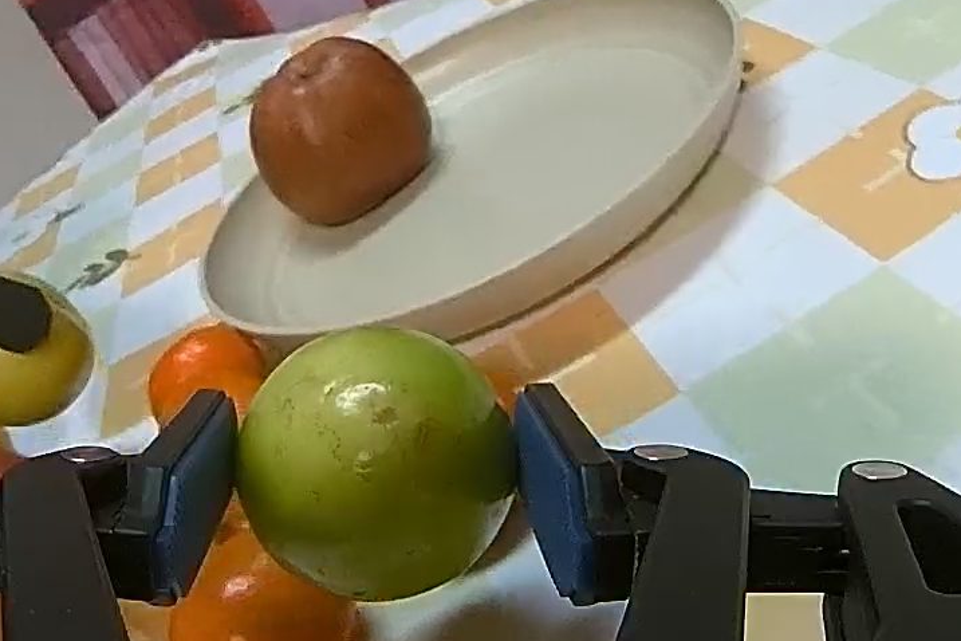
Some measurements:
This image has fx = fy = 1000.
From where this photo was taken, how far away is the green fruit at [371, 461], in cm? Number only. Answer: 12.6
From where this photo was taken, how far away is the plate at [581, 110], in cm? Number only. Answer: 34.4
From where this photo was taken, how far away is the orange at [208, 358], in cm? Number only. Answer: 27.1
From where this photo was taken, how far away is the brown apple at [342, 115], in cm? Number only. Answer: 34.5
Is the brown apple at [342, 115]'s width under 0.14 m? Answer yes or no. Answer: Yes
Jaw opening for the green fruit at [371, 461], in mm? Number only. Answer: 39
